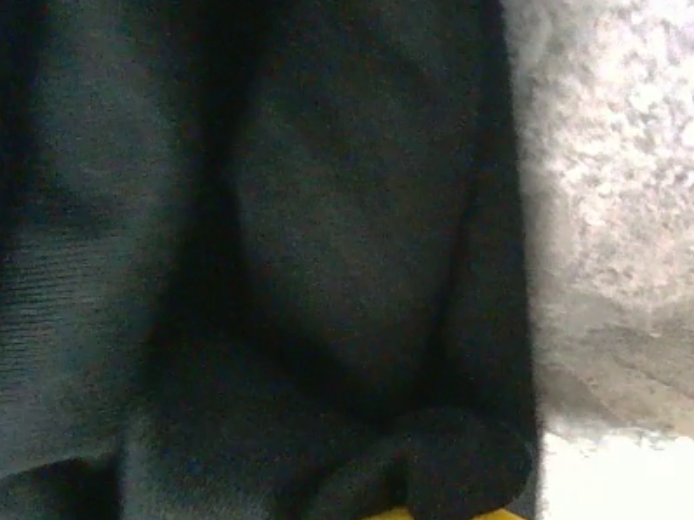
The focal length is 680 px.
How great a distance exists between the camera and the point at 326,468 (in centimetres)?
8.9

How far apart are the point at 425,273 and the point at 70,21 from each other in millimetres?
49

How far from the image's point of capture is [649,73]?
70mm

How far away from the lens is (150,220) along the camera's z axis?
8.6cm

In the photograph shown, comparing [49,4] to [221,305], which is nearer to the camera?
[49,4]

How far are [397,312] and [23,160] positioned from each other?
0.05 meters

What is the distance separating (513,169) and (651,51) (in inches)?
0.85

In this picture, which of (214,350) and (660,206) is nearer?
(660,206)

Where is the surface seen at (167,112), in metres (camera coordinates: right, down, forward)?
(-0.020, -0.017, 0.081)

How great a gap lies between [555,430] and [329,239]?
46mm

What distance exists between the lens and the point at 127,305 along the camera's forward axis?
90mm

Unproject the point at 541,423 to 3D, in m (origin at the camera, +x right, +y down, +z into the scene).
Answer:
(0.030, 0.025, 0.101)

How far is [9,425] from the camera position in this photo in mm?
94

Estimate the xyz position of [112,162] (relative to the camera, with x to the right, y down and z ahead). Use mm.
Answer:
(-27, -11, 84)

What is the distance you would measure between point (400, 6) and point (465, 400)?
52mm

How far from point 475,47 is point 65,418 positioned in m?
0.07

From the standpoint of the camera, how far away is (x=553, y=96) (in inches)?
3.08

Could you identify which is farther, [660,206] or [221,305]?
[221,305]

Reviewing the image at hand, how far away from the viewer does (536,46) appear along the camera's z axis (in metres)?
0.08

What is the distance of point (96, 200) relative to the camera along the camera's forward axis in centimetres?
8.6

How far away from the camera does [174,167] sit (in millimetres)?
84
